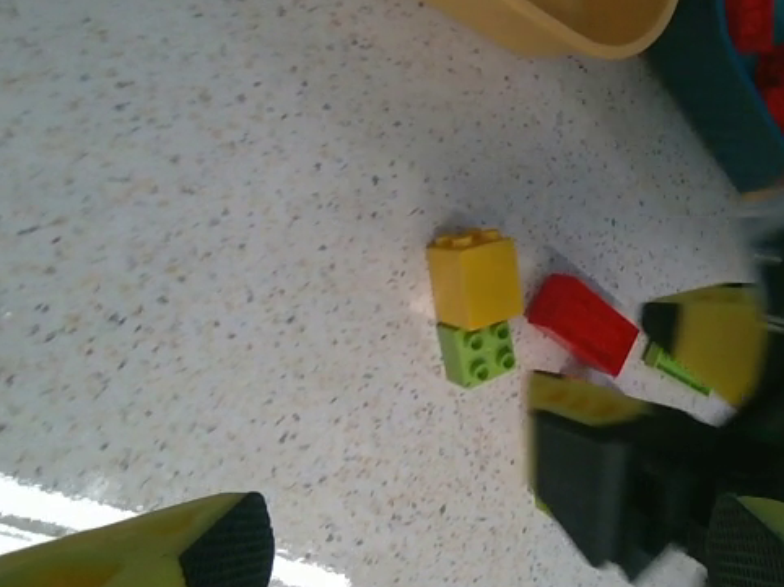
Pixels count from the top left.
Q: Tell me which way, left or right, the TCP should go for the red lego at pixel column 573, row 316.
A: right
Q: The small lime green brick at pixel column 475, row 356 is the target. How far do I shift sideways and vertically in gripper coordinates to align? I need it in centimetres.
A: 0.8 to the left; 9.6 down
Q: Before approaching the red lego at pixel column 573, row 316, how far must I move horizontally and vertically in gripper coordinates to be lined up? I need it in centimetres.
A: 4.4 to the right; 9.3 down
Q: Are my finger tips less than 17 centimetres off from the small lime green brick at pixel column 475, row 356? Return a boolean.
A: false
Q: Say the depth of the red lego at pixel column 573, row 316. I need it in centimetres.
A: 34.2
